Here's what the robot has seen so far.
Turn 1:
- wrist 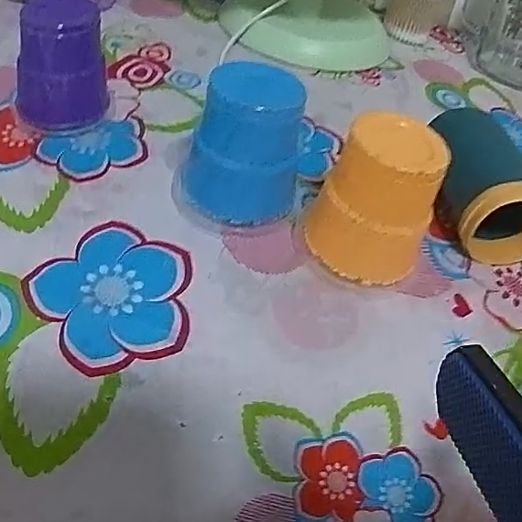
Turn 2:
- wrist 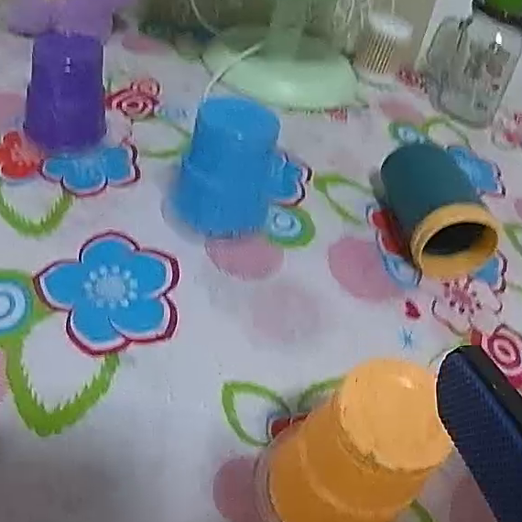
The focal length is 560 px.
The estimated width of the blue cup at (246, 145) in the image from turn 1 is 6 cm.
